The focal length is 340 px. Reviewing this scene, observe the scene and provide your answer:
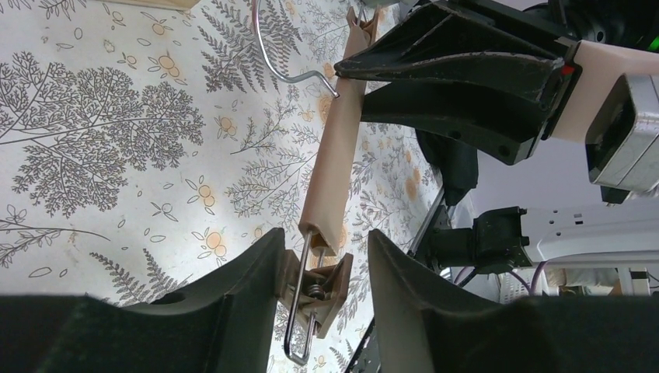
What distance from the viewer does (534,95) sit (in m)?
0.173

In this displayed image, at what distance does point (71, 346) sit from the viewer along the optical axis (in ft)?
0.101

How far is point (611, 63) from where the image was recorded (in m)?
0.161

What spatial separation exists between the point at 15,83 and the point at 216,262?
5.99 inches

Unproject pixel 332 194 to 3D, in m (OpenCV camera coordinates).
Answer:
(0.001, 0.003, 0.161)

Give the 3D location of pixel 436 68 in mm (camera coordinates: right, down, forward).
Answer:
(61, -69, 191)

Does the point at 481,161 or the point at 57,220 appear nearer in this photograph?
the point at 57,220

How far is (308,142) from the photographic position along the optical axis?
35.2 cm

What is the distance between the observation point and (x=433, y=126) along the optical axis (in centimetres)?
22.2

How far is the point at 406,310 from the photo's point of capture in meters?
0.068

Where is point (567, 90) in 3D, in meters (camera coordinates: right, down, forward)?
(0.128, -0.054, 0.179)

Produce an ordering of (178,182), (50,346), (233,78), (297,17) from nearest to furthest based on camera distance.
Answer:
(50,346) → (178,182) → (233,78) → (297,17)

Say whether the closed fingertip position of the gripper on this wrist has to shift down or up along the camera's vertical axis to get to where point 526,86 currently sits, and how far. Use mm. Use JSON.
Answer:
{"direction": "up", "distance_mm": 73}

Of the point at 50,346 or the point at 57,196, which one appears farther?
the point at 57,196

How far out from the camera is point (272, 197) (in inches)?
11.77

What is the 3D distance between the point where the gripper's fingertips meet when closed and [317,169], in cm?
3.3

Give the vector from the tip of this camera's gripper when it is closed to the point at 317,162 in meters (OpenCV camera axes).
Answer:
(-0.004, -0.033, 0.019)

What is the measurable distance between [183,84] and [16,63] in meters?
0.092

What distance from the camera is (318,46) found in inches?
15.64

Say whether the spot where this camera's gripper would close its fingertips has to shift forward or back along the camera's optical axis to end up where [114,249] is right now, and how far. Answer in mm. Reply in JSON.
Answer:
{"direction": "forward", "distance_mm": 44}

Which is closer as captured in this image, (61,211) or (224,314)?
(224,314)

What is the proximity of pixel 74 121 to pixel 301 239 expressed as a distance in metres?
0.197

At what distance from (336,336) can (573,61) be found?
299mm

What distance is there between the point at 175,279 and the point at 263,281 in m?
0.153

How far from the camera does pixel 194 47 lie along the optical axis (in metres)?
0.258

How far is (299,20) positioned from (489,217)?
381mm

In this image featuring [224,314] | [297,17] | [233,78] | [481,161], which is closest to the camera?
[224,314]
